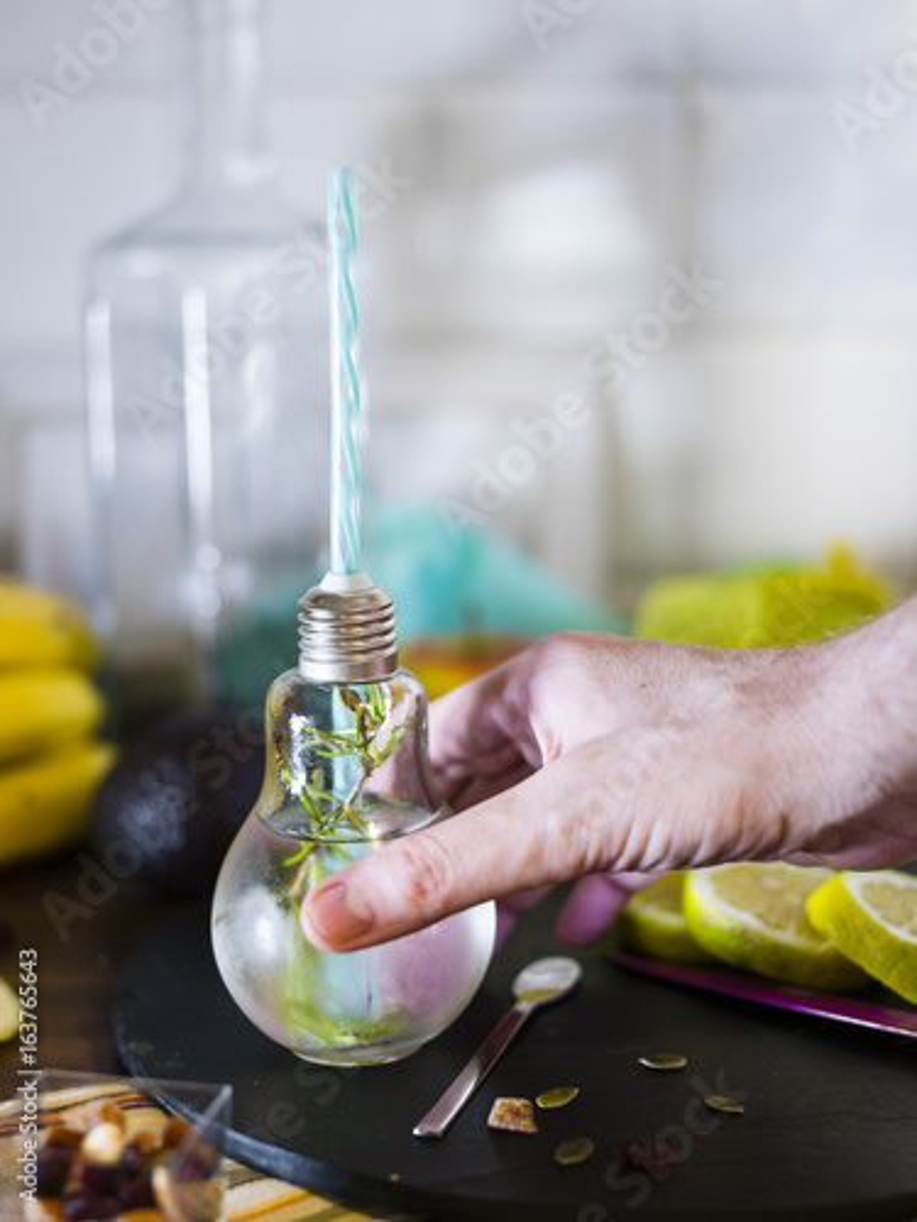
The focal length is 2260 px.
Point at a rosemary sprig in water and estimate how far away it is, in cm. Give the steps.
Location: (350, 749)
Endpoints: (304, 854), (380, 685)
Size in the image = √((380 - 304)² + (854 - 685)²) = 185 px
Real size ≈ 5.6 cm
Distance from the camera = focal length × real size / size in the image = 2260 × 5.6 / 185 = 68.4 cm
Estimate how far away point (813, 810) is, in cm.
64.3
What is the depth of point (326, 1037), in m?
0.687
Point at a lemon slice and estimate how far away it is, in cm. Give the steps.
Location: (766, 922)
Endpoints: (688, 876), (866, 981)
Size in the image = √((866 - 688)² + (981 - 876)²) = 207 px
Real size ≈ 7.0 cm
Distance from the camera = focal length × real size / size in the image = 2260 × 7.0 / 207 = 76.4 cm
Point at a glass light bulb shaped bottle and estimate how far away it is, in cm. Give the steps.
Location: (326, 832)
Endpoints: (341, 1061), (365, 592)
Size in the image = √((365 - 341)² + (1061 - 592)²) = 470 px
Real size ≈ 14.3 cm
Distance from the camera = focal length × real size / size in the image = 2260 × 14.3 / 470 = 68.8 cm
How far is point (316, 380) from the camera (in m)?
1.071
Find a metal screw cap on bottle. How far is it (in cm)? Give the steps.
Location: (348, 631)
Endpoints: (341, 578), (353, 680)
Size in the image = √((353 - 341)² + (680 - 578)²) = 103 px
Real size ≈ 3.1 cm
Distance from the camera = focal length × real size / size in the image = 2260 × 3.1 / 103 = 68.0 cm
